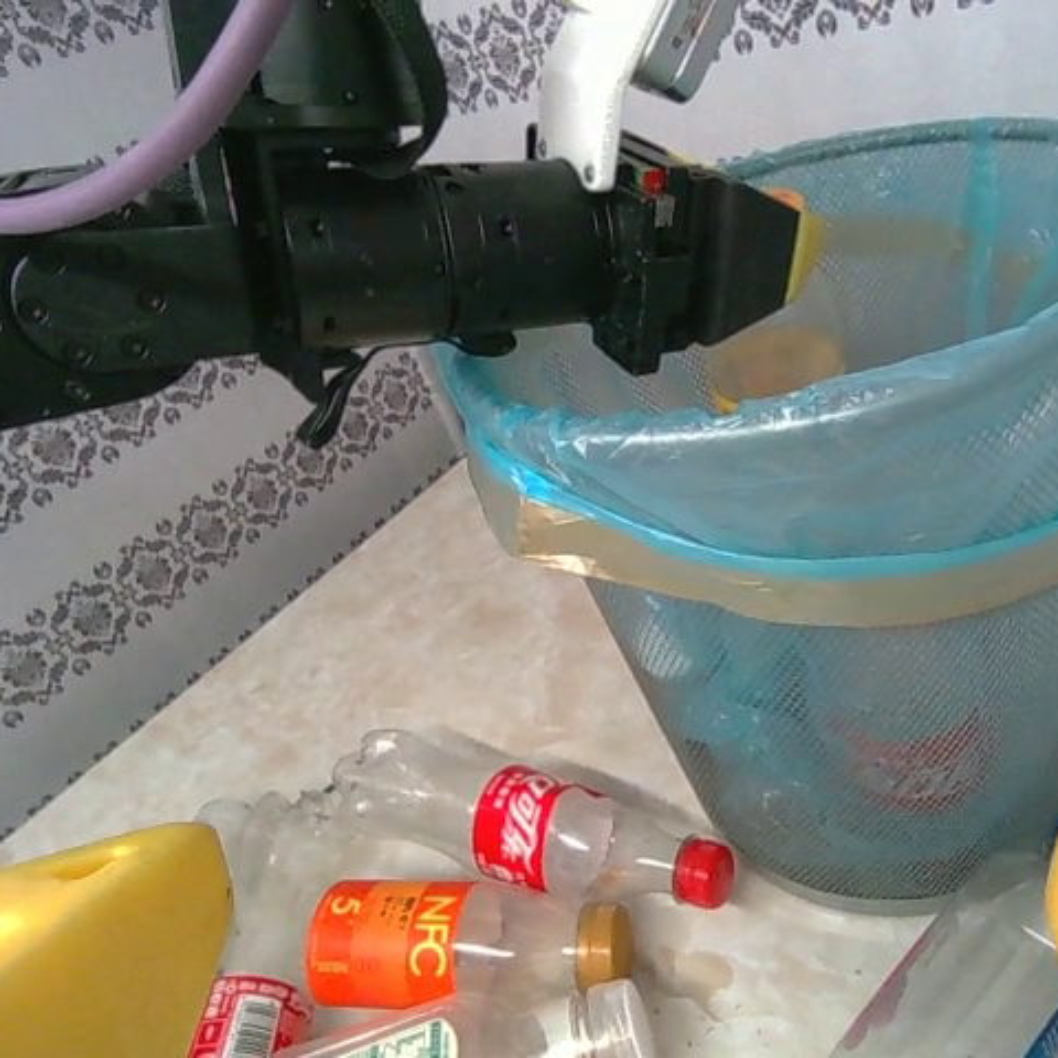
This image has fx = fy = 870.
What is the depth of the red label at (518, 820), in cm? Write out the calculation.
Real size ~ 5.6 cm
Edges: (501, 881), (533, 770)
Apparent size = sqrt((533 - 501)**2 + (881 - 770)**2) = 116 px
Depth = focal length * real size / apparent size = 870 * 5.6 / 116 = 42.0 cm
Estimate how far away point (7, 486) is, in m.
0.656
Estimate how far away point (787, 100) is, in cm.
57.2
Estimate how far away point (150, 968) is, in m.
0.080
